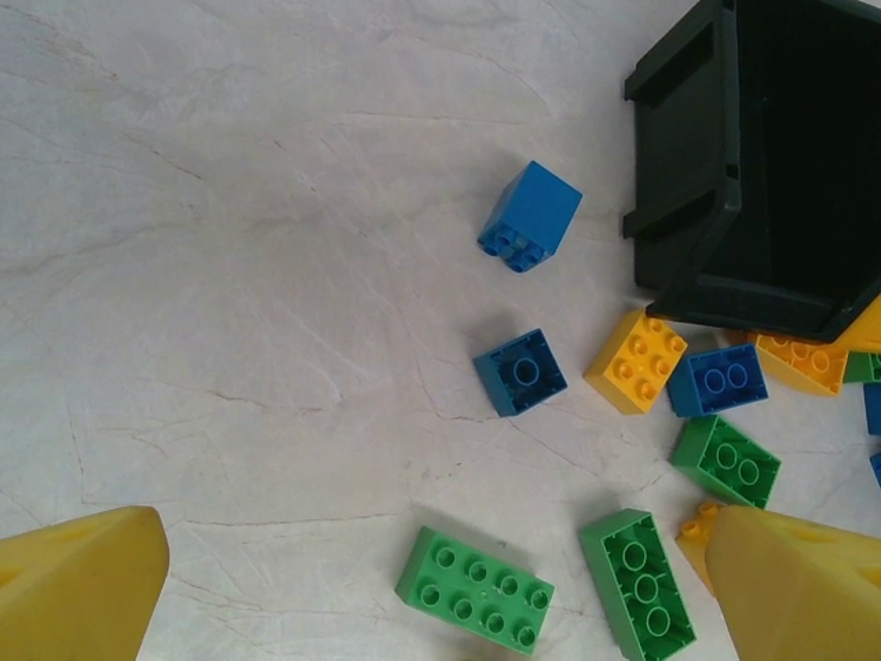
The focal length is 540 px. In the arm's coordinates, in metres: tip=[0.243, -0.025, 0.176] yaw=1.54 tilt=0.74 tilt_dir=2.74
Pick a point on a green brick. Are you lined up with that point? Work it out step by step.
Green brick: pixel (450, 581)
Going straight down, the gripper lands at: (322, 489)
Offset right in the image ≈ 0.053 m
Offset up in the image ≈ -0.038 m
Image right, in the arm's axes = (cos(yaw), sin(yaw)) = (cos(1.54), sin(1.54)) = (0.031, 1.000)
Image up, in the arm's axes = (-sin(yaw), cos(yaw)) = (-1.000, 0.031)
Move = offset right · image right + offset up · image up = 0.053 · (0.031, 1.000) + (-0.038) · (-1.000, 0.031) = (0.040, 0.052) m
Target = tip + move = (0.243, -0.025) + (0.040, 0.052) = (0.283, 0.027) m
Distance to move = √(0.040² + 0.052²) = 0.066 m
Lined up (within 0.02 m)? 0.066 ≥ 0.02, so no
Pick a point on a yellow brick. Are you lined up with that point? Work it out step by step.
Yellow brick: pixel (631, 371)
Going straight down, the gripper lands at: (322, 489)
Offset right in the image ≈ 0.148 m
Offset up in the image ≈ 0.055 m
Image right, in the arm's axes = (cos(yaw), sin(yaw)) = (cos(1.54), sin(1.54)) = (0.031, 1.000)
Image up, in the arm's axes = (-sin(yaw), cos(yaw)) = (-1.000, 0.031)
Move = offset right · image right + offset up · image up = 0.148 · (0.031, 1.000) + 0.055 · (-1.000, 0.031) = (-0.050, 0.150) m
Target = tip + move = (0.243, -0.025) + (-0.050, 0.150) = (0.193, 0.125) m
Distance to move = √((-0.050)² + 0.150²) = 0.158 m
Lined up (within 0.02 m)? 0.158 ≥ 0.02, so no
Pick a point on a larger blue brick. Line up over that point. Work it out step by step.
Larger blue brick: pixel (537, 207)
Going straight down, the gripper lands at: (322, 489)
Offset right in the image ≈ 0.093 m
Offset up in the image ≈ 0.131 m
Image right, in the arm's axes = (cos(yaw), sin(yaw)) = (cos(1.54), sin(1.54)) = (0.031, 1.000)
Image up, in the arm's axes = (-sin(yaw), cos(yaw)) = (-1.000, 0.031)
Move = offset right · image right + offset up · image up = 0.093 · (0.031, 1.000) + 0.131 · (-1.000, 0.031) = (-0.128, 0.097) m
Target = tip + move = (0.243, -0.025) + (-0.128, 0.097) = (0.115, 0.072) m
Distance to move = √((-0.128)² + 0.097²) = 0.161 m
Lined up before the move (within 0.02 m)? 0.161 ≥ 0.02, so no
